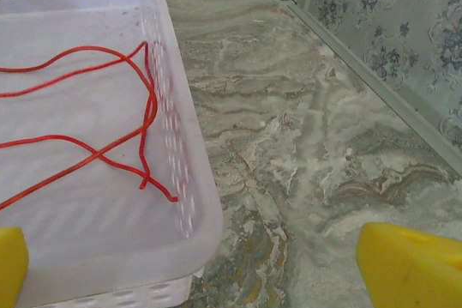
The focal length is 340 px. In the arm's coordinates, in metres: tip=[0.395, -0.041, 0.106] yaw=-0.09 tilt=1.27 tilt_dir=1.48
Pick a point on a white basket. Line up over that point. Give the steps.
White basket: pixel (139, 271)
Where the gripper would land: (192, 266)
Gap right in the image ≈ -0.016 m
Gap up in the image ≈ -0.002 m
Image right, in the arm's axes = (cos(yaw), sin(yaw)) = (cos(-0.09), sin(-0.09)) = (0.996, -0.090)
Image up, in the arm's axes = (-sin(yaw), cos(yaw)) = (0.090, 0.996)
Move = gap right × image right + gap up × image up = -0.016 × (0.996, -0.090) + (-0.002) × (0.090, 0.996) = (-0.016, -0.001) m
Target = tip + move = (0.395, -0.041) + (-0.016, -0.001) = (0.379, -0.042) m
Length of the move = √((-0.016)² + (-0.001)²) = 0.016 m
Lined up to begin with (within 0.02 m)? 0.016 < 0.02, so yes
